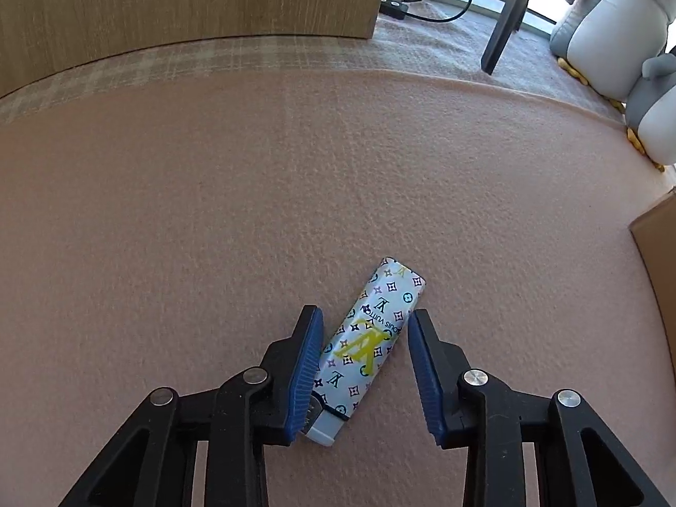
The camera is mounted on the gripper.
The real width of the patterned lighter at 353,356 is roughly 2.2 centimeters.
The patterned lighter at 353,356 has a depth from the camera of 11.4 centimeters.
